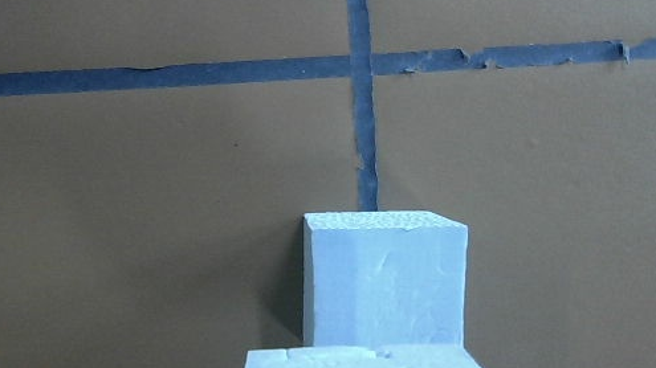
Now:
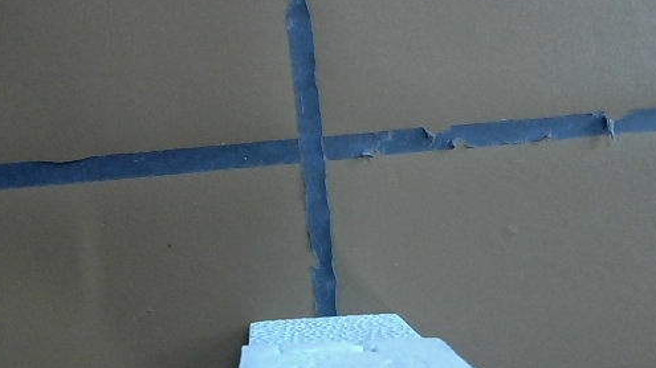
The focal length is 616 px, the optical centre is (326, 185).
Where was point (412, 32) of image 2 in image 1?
out of view
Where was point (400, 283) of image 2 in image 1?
[434, 185]
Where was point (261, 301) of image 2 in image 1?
[313, 196]
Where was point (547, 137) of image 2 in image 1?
[569, 60]
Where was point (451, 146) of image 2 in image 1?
[483, 66]
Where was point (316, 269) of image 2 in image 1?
[361, 170]
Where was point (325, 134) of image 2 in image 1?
[373, 51]
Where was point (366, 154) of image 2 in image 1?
[409, 70]
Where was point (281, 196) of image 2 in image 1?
[333, 105]
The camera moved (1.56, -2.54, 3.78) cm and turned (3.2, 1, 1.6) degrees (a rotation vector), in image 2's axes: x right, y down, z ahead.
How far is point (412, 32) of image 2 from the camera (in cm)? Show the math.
Match in image 1: out of view, so can't triangulate
Depth by eye ≈ 25.3 cm
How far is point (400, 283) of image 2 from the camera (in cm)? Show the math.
Match in image 1: (434, 185)
Lens distortion: small
With the camera's turn undone = (434, 185) rotated by (-3.2, -1, -1.6) degrees = (424, 217)
Disparity in y = 217 − 283 = -66 px
Pixels from centre = 217 − 185 = 32 px
Depth = (focal length × move down − pixels from centre × move ahead) / disparity = (616 × (-2.54) − 32 × 3.78) / (-66) = (-1564.64 − 120.96) / (-66) = -1685.6 / (-66) = 25.5 cm
